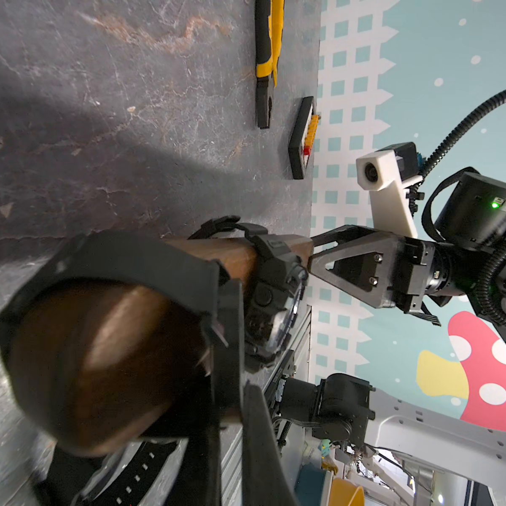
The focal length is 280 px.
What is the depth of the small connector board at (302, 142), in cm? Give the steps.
Real span ≈ 15.5 cm
Endpoints: (296, 179), (310, 96)
Span in the image = sqrt((310 - 296)^2 + (179 - 96)^2) = 84 px
Depth = focal length * real span / span in the image = 280 * 15.5 / 84 = 51.7 cm
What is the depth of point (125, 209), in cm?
17.2
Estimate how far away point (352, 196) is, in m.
0.694
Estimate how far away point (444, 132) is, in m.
0.599
